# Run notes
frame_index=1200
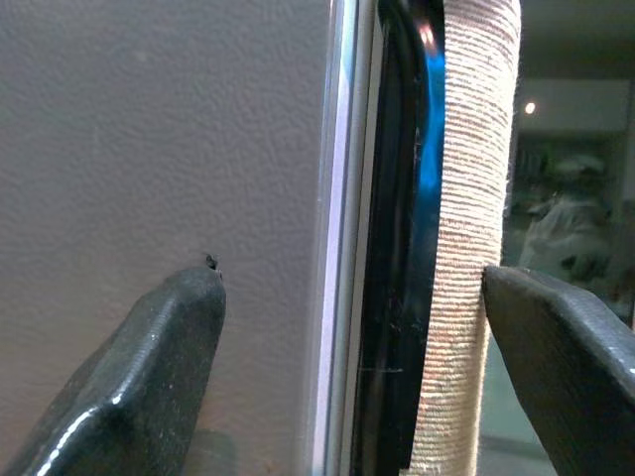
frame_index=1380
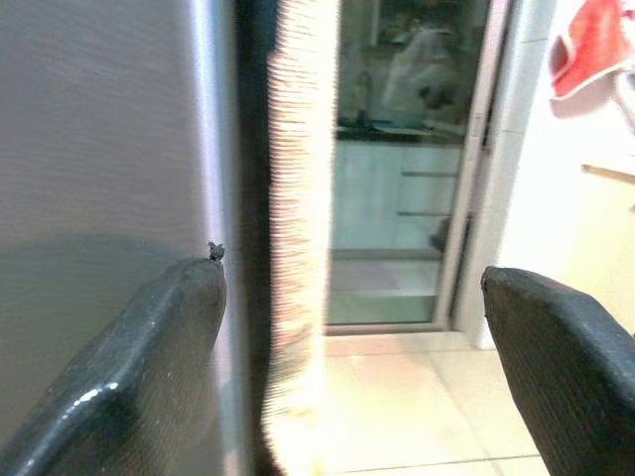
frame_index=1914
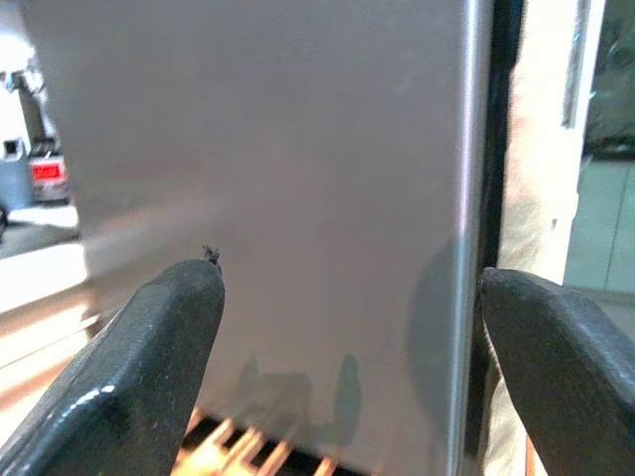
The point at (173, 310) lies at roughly 7.1 cm from the camera.
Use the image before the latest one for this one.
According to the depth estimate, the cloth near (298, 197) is 12.0 cm from the camera.
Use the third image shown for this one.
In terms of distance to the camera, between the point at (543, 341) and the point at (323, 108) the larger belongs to the point at (323, 108).
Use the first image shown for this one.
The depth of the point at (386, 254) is 9.4 cm.
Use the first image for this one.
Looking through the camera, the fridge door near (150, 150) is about 10.3 cm away.
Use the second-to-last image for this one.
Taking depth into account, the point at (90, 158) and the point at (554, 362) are 12.1 cm apart.
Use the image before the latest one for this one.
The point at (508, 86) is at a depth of 109.7 cm.
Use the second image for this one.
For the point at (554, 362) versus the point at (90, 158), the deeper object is the point at (90, 158).
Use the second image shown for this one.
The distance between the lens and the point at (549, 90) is 103.3 cm.
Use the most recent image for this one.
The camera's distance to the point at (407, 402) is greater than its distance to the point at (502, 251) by 4.9 cm.
